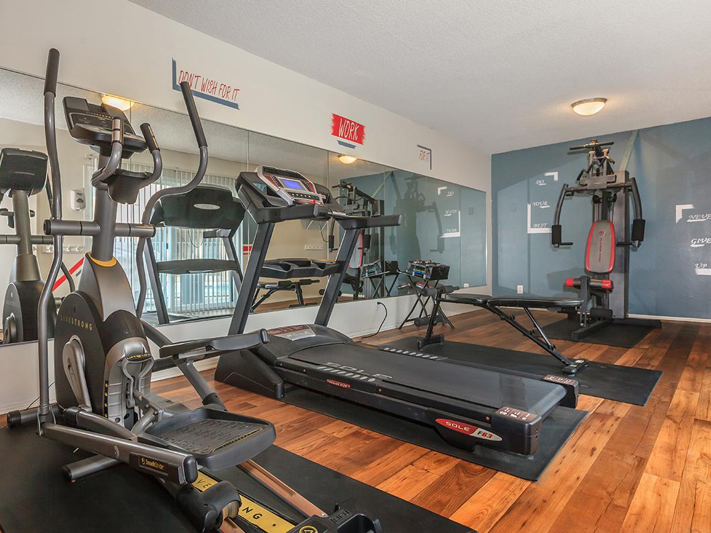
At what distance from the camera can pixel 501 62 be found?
3.70 metres

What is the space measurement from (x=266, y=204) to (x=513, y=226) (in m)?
5.23

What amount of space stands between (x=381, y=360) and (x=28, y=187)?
85.7 inches

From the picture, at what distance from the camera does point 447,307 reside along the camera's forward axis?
595cm

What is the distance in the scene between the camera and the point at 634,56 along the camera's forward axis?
11.8 ft

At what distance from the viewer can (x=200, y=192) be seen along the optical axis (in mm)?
3058

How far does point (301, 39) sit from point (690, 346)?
4311 millimetres

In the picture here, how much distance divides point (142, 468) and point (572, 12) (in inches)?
140

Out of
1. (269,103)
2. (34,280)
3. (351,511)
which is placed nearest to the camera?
(351,511)

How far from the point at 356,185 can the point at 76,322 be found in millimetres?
3185

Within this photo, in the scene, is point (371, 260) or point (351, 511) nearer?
point (351, 511)

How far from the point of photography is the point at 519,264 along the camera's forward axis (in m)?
6.75

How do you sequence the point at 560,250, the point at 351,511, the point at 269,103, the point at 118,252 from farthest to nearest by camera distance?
the point at 560,250, the point at 269,103, the point at 118,252, the point at 351,511

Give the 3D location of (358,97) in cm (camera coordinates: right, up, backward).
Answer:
(3, 175, -444)

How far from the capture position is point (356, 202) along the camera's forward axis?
179 inches

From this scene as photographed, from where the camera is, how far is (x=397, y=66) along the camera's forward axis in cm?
376

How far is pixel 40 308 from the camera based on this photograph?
1715mm

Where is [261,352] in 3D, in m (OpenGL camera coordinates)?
(-0.59, -0.54, -2.68)

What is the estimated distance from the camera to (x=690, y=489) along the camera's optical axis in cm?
154

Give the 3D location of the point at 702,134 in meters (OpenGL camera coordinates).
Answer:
(4.24, 1.61, -5.31)

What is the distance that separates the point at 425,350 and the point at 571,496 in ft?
7.17

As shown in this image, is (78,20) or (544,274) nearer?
(78,20)
